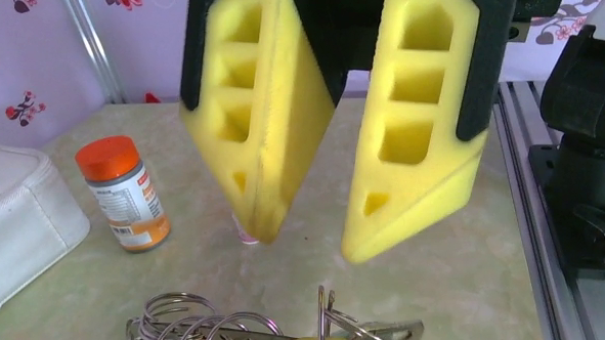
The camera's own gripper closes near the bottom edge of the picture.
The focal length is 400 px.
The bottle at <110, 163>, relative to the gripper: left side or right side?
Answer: left
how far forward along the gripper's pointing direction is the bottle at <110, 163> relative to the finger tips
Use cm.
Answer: 25.6cm
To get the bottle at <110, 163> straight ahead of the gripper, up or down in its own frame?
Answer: down
